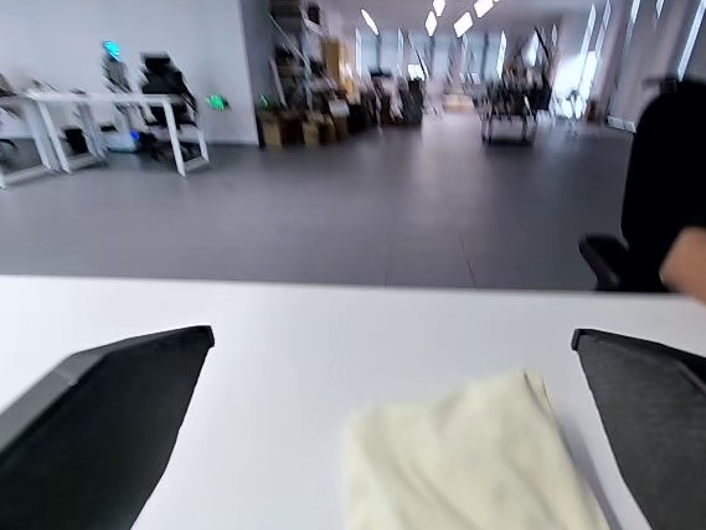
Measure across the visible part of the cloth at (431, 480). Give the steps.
Actual size ≈ 16.1 cm
Endpoints: (345, 480), (583, 480)
Apparent size = 583 - 345 = 238 px
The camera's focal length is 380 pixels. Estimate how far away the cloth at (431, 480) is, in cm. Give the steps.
Depth = focal length × actual size / apparent size = 380 × 16.1 / 238 = 25.7 cm
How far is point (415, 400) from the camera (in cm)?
31.6
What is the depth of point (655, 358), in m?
0.07
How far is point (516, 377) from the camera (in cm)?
34.1
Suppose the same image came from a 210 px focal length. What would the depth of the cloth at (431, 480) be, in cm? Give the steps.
Depth = focal length × actual size / apparent size = 210 × 16.1 / 238 = 14.2 cm
